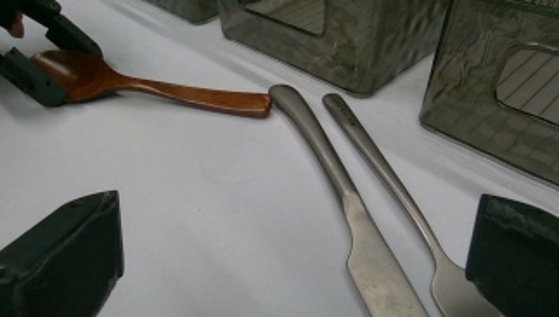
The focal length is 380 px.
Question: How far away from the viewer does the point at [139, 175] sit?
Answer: 8 inches.

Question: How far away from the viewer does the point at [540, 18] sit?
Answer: 6 inches.

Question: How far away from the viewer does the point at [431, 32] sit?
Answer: 10 inches.

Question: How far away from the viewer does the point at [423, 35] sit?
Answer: 10 inches.

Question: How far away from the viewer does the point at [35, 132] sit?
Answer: 9 inches.

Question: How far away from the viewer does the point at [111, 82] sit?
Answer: 10 inches.

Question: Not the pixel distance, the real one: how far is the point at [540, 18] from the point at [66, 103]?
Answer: 11 inches.

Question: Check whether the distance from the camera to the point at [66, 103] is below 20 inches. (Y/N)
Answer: Y.

